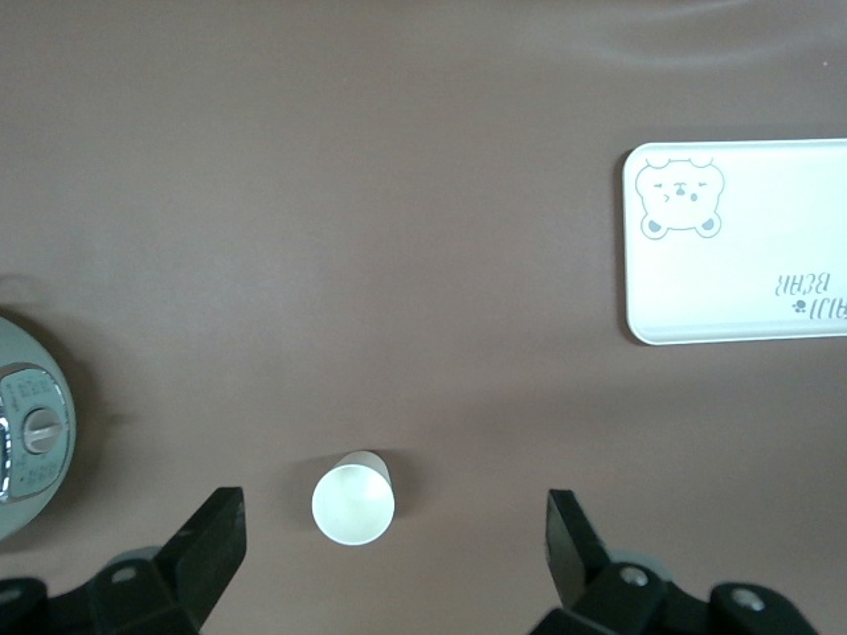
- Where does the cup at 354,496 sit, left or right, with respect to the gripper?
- Left.
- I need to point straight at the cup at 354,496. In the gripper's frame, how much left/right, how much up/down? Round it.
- 2 in to the left, 5 in down.
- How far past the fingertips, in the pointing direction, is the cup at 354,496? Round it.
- 12 in.
